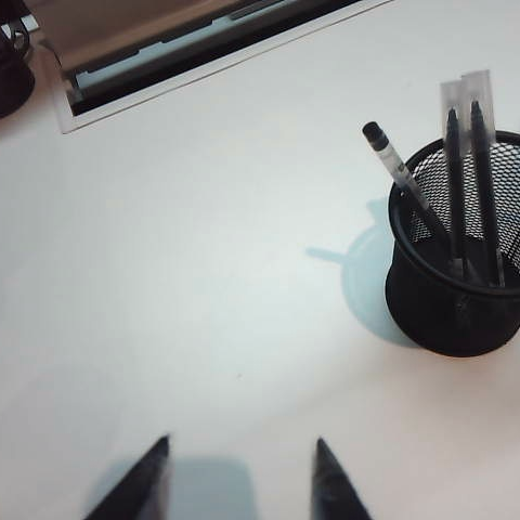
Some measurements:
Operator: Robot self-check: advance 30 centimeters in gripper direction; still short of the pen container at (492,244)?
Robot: No.
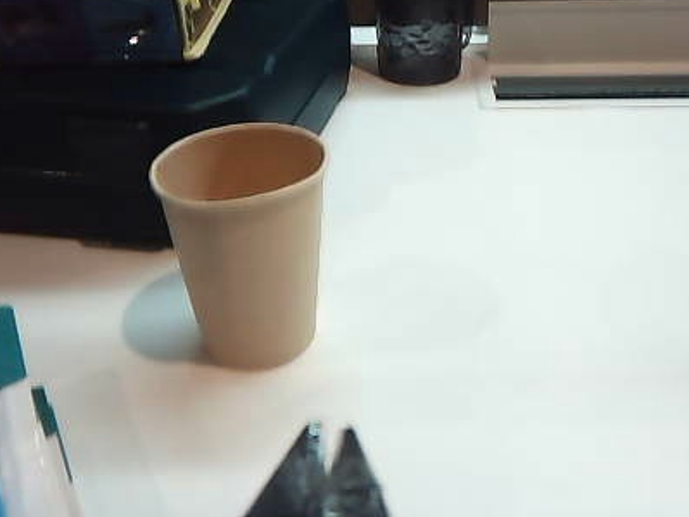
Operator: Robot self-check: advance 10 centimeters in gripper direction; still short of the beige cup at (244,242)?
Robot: Yes.
